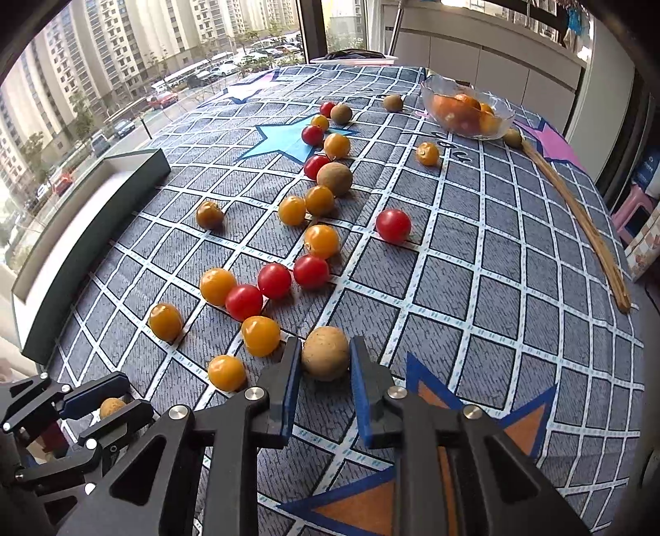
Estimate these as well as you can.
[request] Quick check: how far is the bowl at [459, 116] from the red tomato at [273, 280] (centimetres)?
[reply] They're about 26.8 centimetres apart.
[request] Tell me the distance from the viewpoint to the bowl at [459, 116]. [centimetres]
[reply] Roughly 21.0 centimetres from the viewpoint.
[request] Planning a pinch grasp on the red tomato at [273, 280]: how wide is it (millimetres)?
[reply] 19 millimetres, roughly.
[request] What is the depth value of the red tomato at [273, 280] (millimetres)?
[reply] Maybe 138 millimetres.
